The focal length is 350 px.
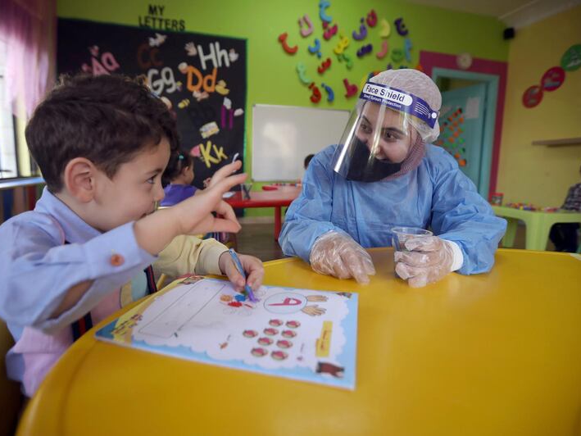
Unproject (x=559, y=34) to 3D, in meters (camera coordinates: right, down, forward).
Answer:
(3.36, -2.30, 4.33)

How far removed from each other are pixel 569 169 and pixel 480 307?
4.83m

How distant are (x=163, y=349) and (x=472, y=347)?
418 millimetres

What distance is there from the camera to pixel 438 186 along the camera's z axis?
3.68 ft

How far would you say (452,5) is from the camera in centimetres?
463

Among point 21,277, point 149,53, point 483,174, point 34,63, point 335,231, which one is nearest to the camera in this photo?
point 21,277

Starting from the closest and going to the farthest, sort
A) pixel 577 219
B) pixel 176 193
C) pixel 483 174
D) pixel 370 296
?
1. pixel 370 296
2. pixel 176 193
3. pixel 577 219
4. pixel 483 174

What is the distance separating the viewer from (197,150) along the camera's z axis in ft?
13.7

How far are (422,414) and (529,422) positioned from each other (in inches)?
4.2

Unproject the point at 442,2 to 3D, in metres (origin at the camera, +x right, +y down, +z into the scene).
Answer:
(1.99, -2.81, 4.54)

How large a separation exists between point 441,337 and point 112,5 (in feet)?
15.1

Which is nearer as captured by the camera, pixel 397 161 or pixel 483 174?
pixel 397 161

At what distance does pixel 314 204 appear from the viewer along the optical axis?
1.12 m

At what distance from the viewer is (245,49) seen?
13.7ft

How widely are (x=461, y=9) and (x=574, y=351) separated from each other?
5585mm

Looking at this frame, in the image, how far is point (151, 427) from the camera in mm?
332

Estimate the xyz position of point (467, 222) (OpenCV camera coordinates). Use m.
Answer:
(0.50, 0.01, 0.98)

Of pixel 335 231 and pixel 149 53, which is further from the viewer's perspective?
pixel 149 53

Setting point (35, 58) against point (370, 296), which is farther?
point (35, 58)

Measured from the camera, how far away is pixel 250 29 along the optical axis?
4.16 meters

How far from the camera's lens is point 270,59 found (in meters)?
4.26

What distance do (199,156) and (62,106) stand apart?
12.3ft

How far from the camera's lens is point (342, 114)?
15.0ft
